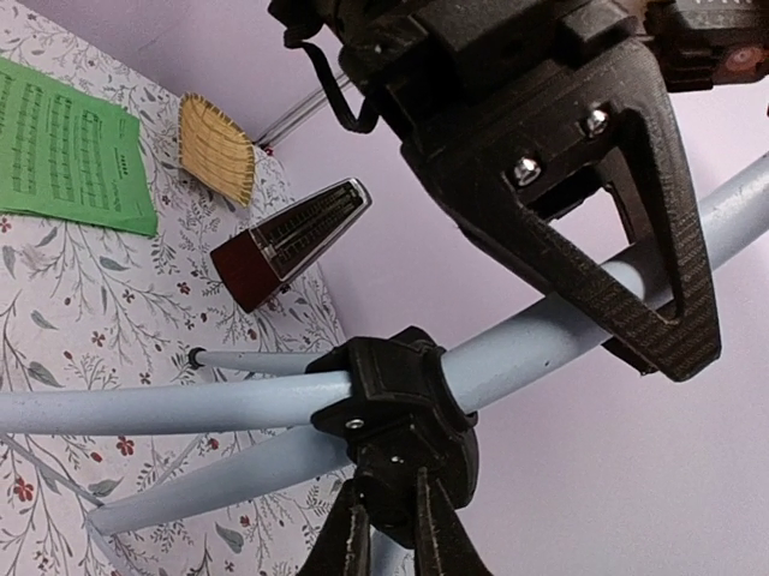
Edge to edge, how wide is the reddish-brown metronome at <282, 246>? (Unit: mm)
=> 74 mm
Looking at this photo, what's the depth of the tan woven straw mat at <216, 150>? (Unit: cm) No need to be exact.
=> 61 cm
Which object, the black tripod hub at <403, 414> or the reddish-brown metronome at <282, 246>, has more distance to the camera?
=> the reddish-brown metronome
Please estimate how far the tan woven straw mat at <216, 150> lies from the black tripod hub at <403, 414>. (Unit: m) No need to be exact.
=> 0.64 m
